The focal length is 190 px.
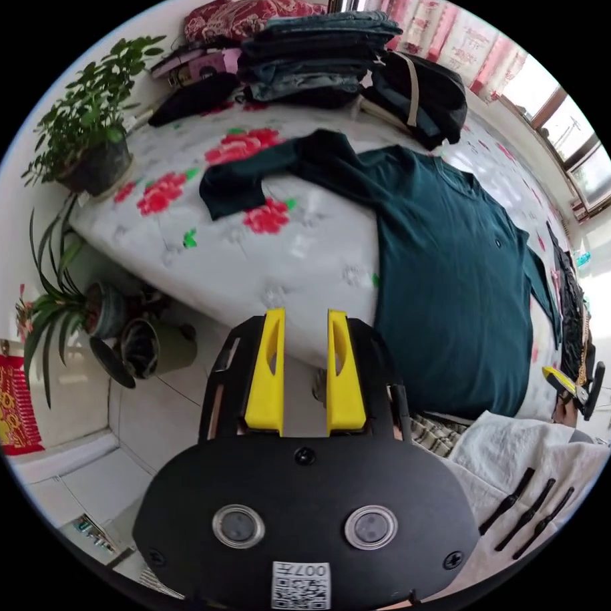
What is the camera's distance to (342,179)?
1.200 ft

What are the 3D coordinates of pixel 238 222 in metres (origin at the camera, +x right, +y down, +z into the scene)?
(-0.137, -0.171, 0.350)

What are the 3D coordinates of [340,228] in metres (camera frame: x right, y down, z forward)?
(0.072, -0.159, 0.362)

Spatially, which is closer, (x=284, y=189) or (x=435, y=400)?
(x=435, y=400)

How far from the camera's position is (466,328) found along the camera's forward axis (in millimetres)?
316

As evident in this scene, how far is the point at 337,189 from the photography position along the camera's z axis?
37.2cm

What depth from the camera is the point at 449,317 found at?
1.050 feet

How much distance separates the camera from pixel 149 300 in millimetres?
1102

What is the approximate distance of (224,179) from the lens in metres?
0.332

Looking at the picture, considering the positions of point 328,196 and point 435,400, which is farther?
point 328,196

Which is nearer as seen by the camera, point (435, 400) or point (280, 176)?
point (435, 400)

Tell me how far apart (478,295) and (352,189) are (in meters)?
0.392

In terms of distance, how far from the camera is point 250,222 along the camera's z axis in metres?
0.351

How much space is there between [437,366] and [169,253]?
593mm

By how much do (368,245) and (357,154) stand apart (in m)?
0.296

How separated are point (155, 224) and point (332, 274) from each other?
0.430m

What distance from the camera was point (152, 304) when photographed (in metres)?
1.124

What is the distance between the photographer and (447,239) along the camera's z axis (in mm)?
364

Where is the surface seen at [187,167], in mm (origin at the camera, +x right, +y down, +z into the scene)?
(-336, -392, 383)

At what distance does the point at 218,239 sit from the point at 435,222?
0.502 meters

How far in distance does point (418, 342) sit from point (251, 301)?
0.314 m
